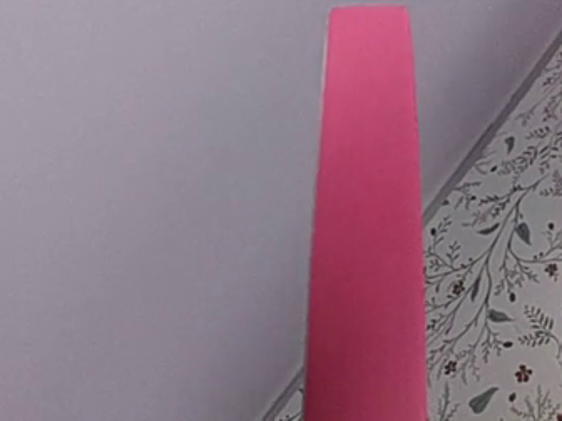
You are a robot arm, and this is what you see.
The real-world distance between point (136, 91) and point (57, 378) is approximately 32.0 cm.
Point (136, 91) sits 52.8 cm from the camera.
The depth of point (59, 283) is 55.5 cm.
The distance between the lens and point (57, 378) is 58.2 cm.
